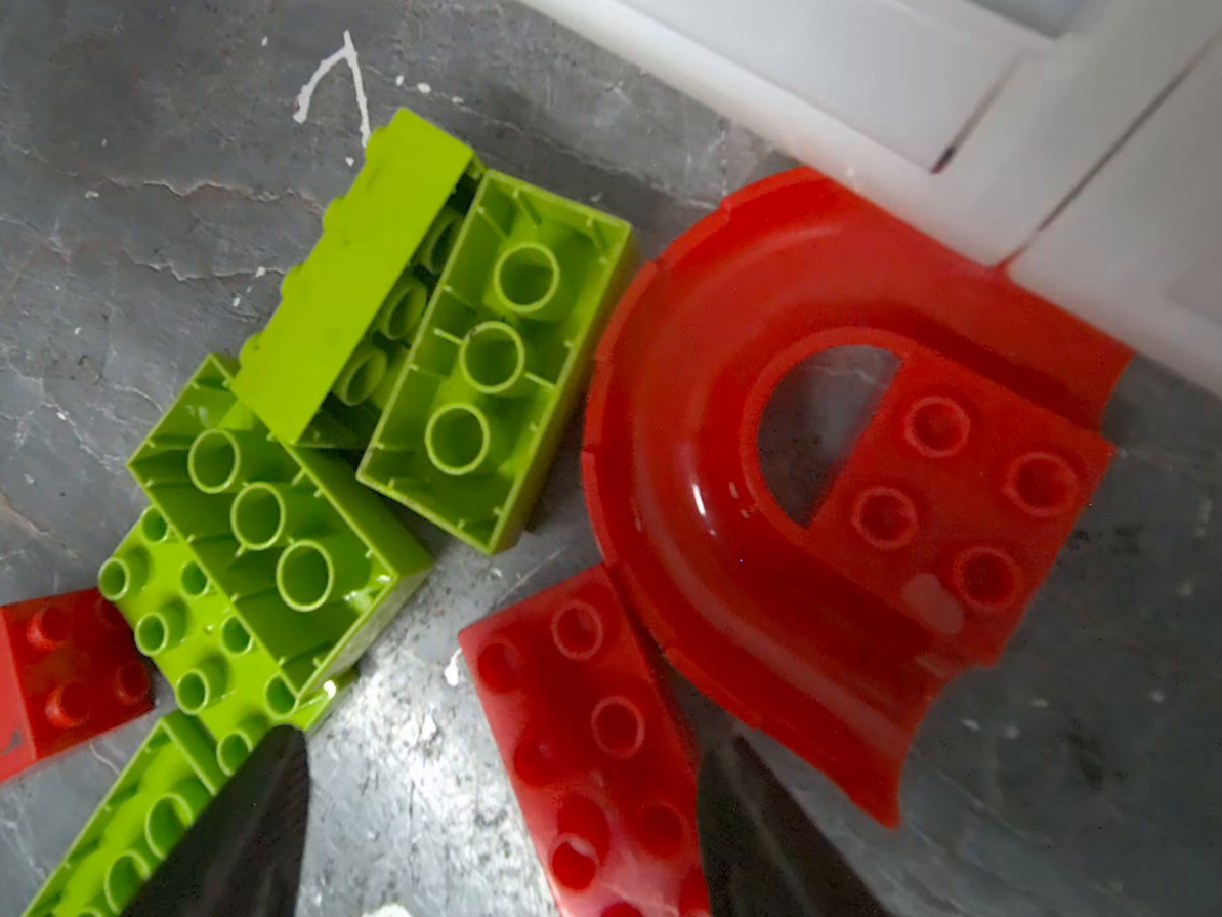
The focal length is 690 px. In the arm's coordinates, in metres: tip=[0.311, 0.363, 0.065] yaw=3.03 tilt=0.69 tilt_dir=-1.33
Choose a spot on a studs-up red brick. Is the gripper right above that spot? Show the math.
Studs-up red brick: pixel (39, 676)
Spot straight below the gripper: (550, 696)
Offset right in the picture ≈ -0.111 m
Offset up in the picture ≈ -0.001 m
Picture right, in the arm's axes = (cos(yaw), sin(yaw)) = (cos(3.03), sin(3.03)) = (-0.994, 0.111)
Picture up, in the arm's axes = (-sin(yaw), cos(yaw)) = (-0.111, -0.994)
Move = offset right × picture right + offset up × picture up = -0.111 × (-0.994, 0.111) + (-0.001) × (-0.111, -0.994) = (0.110, -0.011) m
Target = tip + move = (0.311, 0.363) + (0.110, -0.011) = (0.421, 0.352) m
Distance to move = √(0.110² + (-0.011)²) = 0.111 m
Lined up (within 0.02 m)? 0.111 ≥ 0.02, so no
